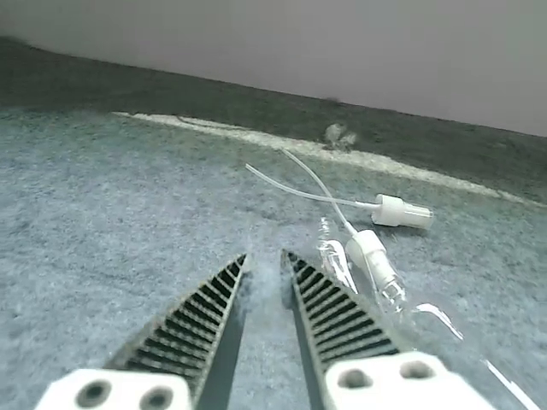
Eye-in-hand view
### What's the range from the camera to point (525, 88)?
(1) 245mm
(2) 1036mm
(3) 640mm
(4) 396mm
(4)

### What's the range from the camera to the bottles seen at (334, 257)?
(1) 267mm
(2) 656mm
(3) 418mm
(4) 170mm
(1)

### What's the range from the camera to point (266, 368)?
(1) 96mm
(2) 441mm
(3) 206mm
(3)

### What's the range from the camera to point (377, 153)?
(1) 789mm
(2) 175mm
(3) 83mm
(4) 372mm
(4)

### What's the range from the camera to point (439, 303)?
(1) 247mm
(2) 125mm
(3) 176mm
(1)

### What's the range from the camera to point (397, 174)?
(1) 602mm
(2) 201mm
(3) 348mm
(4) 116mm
(3)

